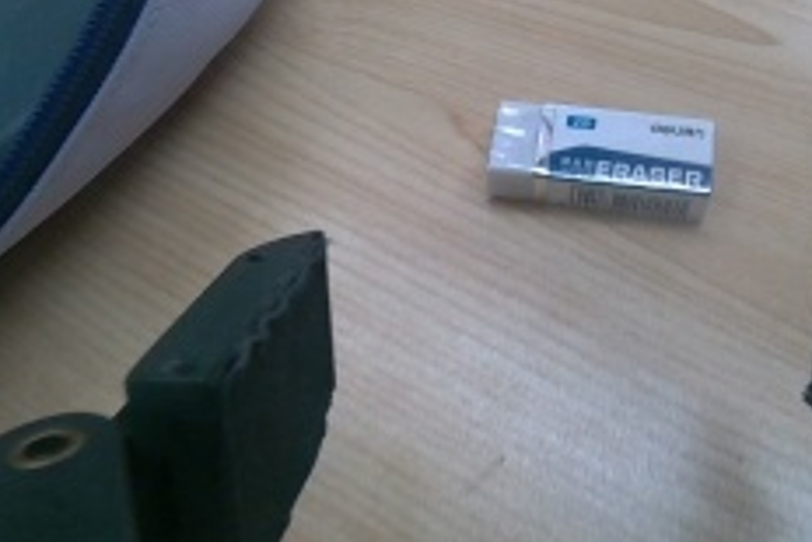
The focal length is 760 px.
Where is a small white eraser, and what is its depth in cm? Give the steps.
Position in the image: (589, 159)
Endpoints: (493, 147), (712, 172)
Span in the image = sqrt((712 - 493)**2 + (172 - 147)**2) = 220 px
True span ~ 4.2 cm
Distance from the camera = focal length * true span / span in the image = 760 * 4.2 / 220 = 14.5 cm
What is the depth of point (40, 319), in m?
0.15
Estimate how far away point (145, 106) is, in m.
0.14
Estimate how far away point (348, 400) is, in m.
0.14
